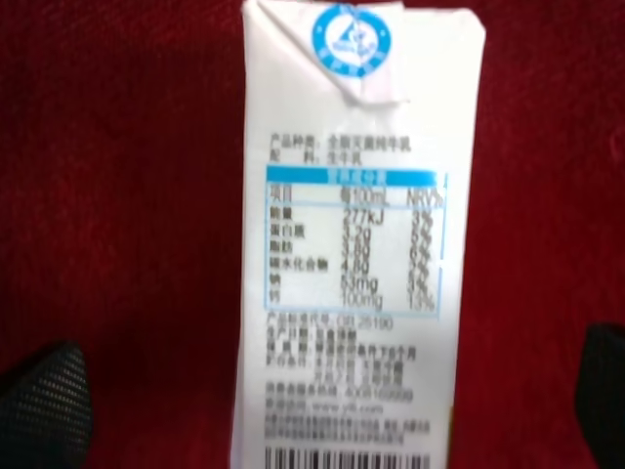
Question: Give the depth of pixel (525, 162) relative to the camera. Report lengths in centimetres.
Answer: 16.5 centimetres

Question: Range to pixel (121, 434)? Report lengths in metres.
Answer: 0.178 metres

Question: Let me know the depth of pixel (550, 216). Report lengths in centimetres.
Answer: 16.8 centimetres

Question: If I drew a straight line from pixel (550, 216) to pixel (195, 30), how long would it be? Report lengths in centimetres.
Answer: 10.9 centimetres

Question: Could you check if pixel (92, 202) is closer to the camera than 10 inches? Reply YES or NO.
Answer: YES

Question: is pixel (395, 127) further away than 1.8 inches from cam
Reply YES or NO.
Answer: YES

